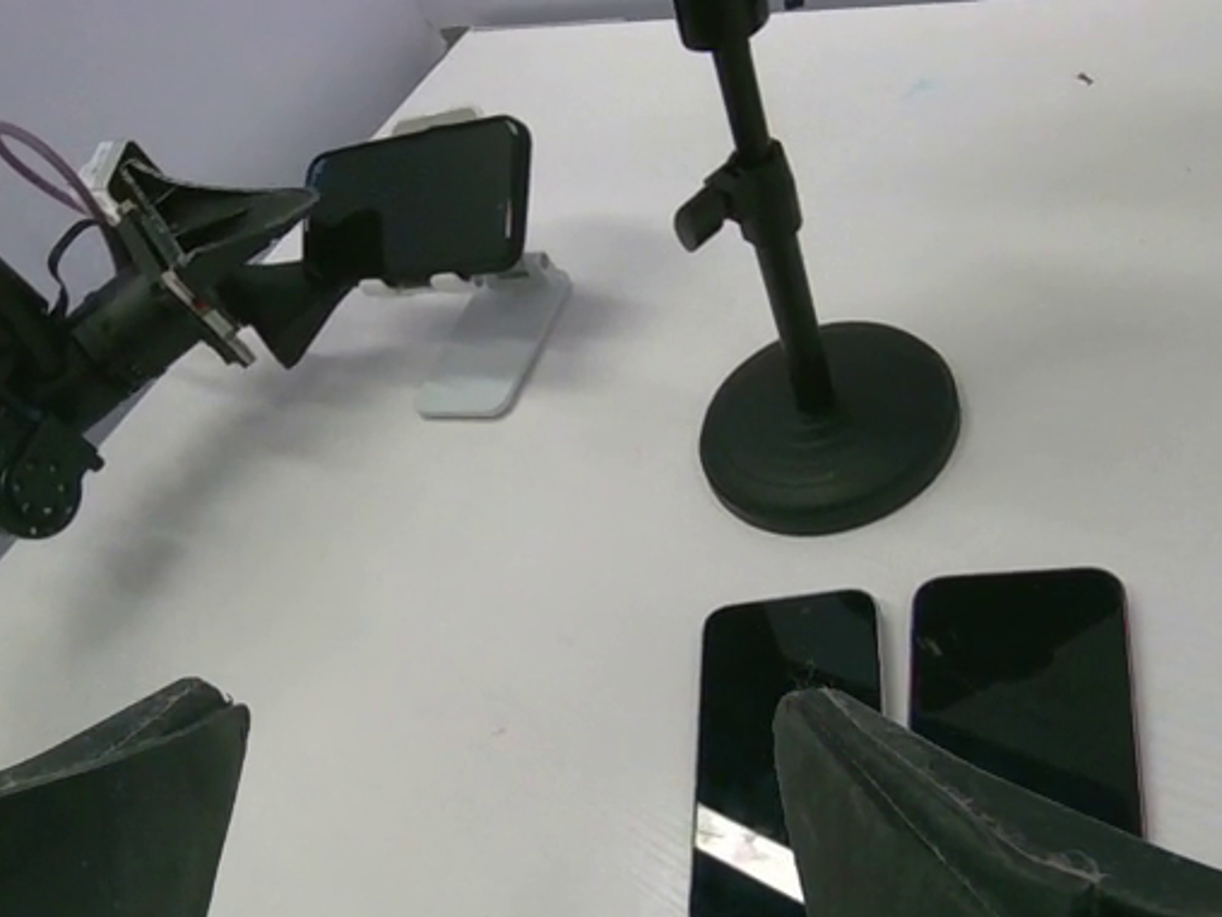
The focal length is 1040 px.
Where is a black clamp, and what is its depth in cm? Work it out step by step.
Location: (746, 193)
Edge pixels: (677, 214), (796, 184)
Span in the image = sqrt((796 - 677)^2 + (214 - 184)^2) = 123 px
Physical span: about 4.4 cm
Depth = focal length * physical span / span in the image = 1040 * 4.4 / 123 = 37.2 cm
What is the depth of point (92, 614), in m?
0.641
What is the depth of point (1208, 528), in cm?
36.6
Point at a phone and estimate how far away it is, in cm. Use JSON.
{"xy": [1023, 663], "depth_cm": 36.0}
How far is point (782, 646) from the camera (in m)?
0.406
